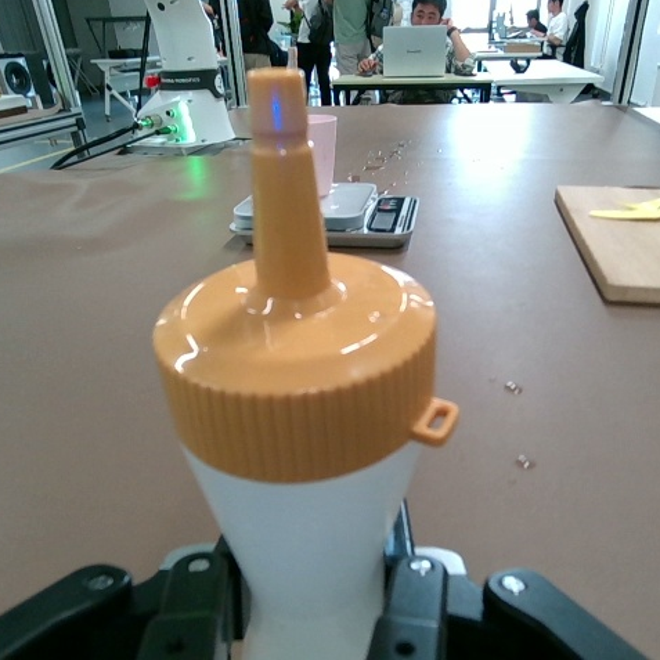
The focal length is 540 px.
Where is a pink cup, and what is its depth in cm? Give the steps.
Location: (323, 126)
Edge pixels: (321, 115), (321, 195)
Apparent size = 195 − 115 = 80 px
Real size ≈ 8.6 cm
Distance = focal length × real size / apparent size = 540 × 8.6 / 80 = 58.0 cm
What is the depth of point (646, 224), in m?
0.576
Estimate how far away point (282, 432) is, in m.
0.082
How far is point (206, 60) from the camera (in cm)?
107.2
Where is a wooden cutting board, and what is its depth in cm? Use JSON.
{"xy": [639, 262], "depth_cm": 48.5}
